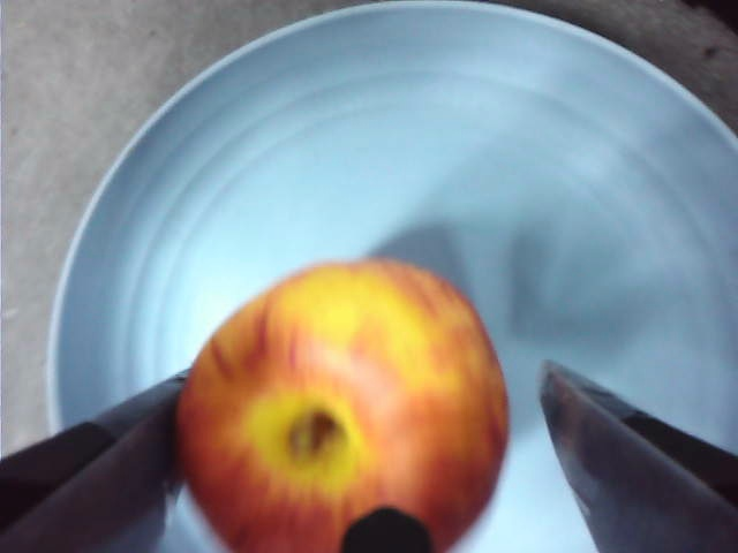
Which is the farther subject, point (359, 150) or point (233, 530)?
point (359, 150)

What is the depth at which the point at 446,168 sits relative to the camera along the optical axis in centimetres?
15.0

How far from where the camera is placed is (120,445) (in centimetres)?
9.1

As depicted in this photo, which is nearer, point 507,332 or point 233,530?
point 233,530

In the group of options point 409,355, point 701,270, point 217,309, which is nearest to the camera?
point 409,355

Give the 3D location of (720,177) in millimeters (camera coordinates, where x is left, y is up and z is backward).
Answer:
(-82, 23, -125)

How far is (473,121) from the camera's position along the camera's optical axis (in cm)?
14.8

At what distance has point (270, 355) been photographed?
89 millimetres

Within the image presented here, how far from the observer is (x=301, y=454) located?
0.09 m

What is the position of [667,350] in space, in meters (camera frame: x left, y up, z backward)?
(-0.078, -0.021, -0.141)

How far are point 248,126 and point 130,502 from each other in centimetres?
9.7

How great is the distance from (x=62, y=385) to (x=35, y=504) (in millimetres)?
87

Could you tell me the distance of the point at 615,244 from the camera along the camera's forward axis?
143 mm

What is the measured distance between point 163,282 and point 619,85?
0.14m

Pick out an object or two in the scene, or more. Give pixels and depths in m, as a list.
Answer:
- apple (343, 421): 0.088 m
- blue plate (347, 138): 0.153 m

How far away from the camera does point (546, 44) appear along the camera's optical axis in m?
0.13

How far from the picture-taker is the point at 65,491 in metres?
0.08

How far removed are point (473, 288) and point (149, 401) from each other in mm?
89
